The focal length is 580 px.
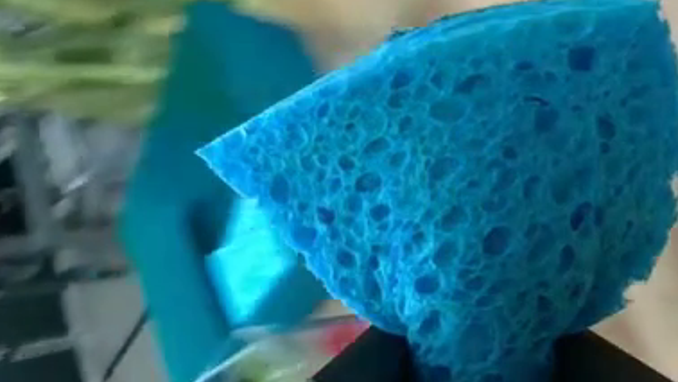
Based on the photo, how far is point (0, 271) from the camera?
3439mm

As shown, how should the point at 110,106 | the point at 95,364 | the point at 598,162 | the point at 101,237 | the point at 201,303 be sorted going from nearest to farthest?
the point at 598,162
the point at 110,106
the point at 201,303
the point at 101,237
the point at 95,364

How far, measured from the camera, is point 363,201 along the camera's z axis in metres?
0.080

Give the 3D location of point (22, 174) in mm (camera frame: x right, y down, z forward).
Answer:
(-1705, -76, 3479)

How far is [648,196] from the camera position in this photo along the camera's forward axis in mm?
74

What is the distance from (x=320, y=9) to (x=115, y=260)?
11.849 feet

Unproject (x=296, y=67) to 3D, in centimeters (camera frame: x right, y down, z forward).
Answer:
(-2.4, -7.6, 37.7)

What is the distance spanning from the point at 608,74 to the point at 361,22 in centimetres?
29.1

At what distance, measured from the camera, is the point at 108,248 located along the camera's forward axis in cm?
358.8

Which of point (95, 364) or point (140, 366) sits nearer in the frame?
point (140, 366)

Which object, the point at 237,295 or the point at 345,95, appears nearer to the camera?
the point at 345,95

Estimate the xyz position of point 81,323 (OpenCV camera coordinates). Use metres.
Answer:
(-1.919, 1.014, 4.649)

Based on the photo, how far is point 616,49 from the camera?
0.229 feet

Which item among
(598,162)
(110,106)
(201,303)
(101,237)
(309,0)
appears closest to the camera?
(598,162)

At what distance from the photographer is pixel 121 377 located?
399.2 centimetres

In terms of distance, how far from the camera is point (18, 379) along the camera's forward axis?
14.903 feet

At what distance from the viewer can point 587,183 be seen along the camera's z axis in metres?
0.073

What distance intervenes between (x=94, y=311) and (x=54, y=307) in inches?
21.87

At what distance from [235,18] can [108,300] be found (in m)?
4.044

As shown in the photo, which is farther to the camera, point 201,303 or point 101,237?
point 101,237

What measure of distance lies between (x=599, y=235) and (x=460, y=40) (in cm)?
3.2

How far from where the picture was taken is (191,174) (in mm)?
523

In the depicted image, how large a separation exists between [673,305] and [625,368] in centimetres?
15.0
